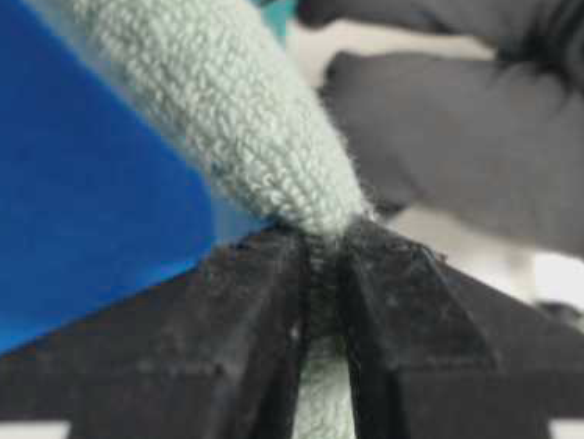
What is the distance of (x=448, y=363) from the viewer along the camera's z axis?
9.6 centimetres

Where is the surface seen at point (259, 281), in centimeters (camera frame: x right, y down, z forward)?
(-0.4, 0.8, 12.1)

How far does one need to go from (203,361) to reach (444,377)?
23 millimetres

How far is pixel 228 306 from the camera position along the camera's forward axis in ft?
0.368

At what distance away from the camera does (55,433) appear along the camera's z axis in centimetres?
8.7

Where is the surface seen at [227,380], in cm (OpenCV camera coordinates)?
(-0.6, 1.5, 9.2)

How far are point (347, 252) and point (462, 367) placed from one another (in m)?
0.053

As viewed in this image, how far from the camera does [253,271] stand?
12.7cm

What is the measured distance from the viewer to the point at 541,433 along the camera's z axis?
0.087 m

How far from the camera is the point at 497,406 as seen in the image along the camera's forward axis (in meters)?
0.089

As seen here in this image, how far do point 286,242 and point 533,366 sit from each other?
0.052 metres

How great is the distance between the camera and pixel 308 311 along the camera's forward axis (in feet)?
0.503

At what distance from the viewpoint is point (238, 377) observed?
94 millimetres

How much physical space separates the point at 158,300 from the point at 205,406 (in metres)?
0.028

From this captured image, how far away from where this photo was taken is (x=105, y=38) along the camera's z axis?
148 mm

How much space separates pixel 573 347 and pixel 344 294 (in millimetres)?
58

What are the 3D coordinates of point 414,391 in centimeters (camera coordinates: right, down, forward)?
(1.1, 1.6, 9.3)
